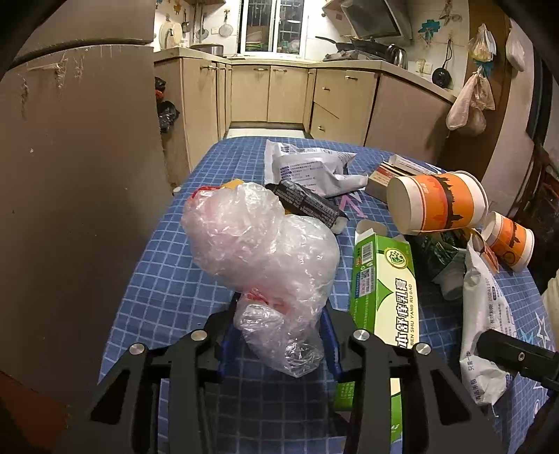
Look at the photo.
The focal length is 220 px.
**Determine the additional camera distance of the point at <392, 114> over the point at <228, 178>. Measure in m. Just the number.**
0.492

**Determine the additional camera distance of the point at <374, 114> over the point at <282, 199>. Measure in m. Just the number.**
0.586

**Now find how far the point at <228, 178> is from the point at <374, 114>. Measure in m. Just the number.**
0.844

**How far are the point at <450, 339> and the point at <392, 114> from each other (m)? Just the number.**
0.975

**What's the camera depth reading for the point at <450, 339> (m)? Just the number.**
0.121

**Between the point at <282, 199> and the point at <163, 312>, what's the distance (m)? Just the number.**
0.134

